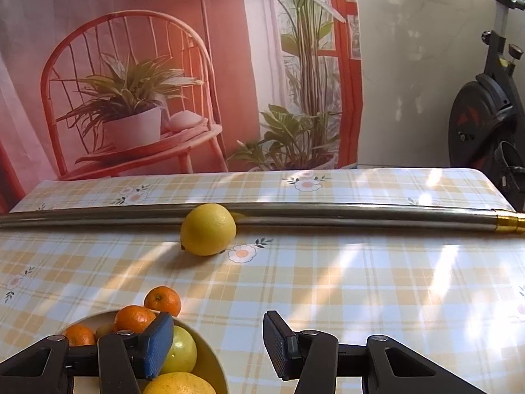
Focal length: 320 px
**Question:** Tell me if the lemon seen at (207, 229) would slide into a 4 cm opening without touching the sides. Format: JSON
**Answer:** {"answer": false}

**Question:** Depth estimate for the orange seen at (160, 298), please. Measure in centimeters. Format: JSON
**Answer:** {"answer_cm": 28.4}

**Question:** What's the distance to the lemon seen at (207, 229) from the camera position (centimeters)? Format: JSON
**Answer:** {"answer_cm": 32.7}

